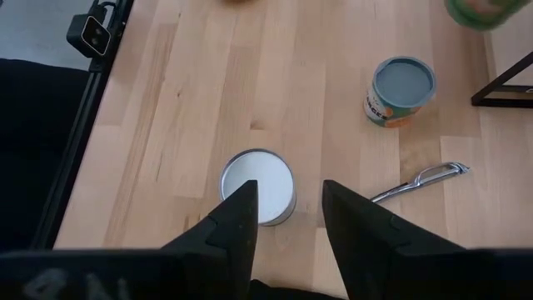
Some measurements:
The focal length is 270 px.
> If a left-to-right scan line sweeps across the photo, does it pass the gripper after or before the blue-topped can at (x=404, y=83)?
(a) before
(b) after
(a) before
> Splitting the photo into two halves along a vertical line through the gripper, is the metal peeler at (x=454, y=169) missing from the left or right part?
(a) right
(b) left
(b) left
